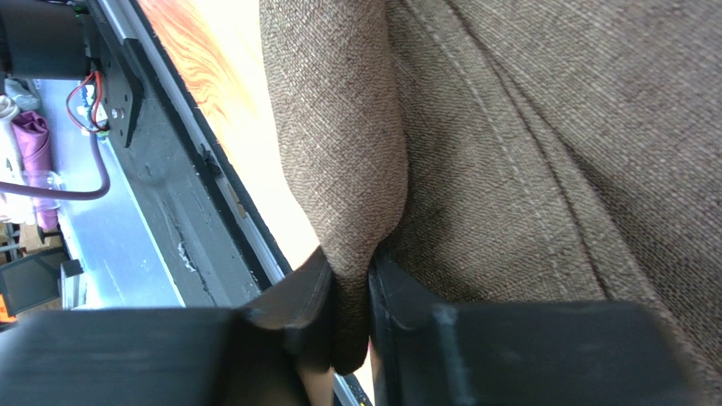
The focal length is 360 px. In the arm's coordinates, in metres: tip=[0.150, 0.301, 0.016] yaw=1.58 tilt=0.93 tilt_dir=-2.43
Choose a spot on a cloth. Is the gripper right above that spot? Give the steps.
Cloth: pixel (553, 95)
Where the gripper would land: (366, 239)
Offset right in the picture ~ 0.068 m
Offset up in the picture ~ 0.055 m
Picture right, in the arm's axes = (cos(yaw), sin(yaw)) = (cos(1.58), sin(1.58)) = (-0.009, 1.000)
Picture up, in the arm's axes = (-sin(yaw), cos(yaw)) = (-1.000, -0.009)
Move = offset right * picture right + offset up * picture up = 0.068 * (-0.009, 1.000) + 0.055 * (-1.000, -0.009) = (-0.056, 0.068) m
New position = tip + move = (0.150, 0.301) + (-0.056, 0.068) = (0.094, 0.369) m
Length of the move = sqrt((-0.056)**2 + 0.068**2) = 0.088 m
Lined up (within 0.02 m)? 0.088 >= 0.02, so no
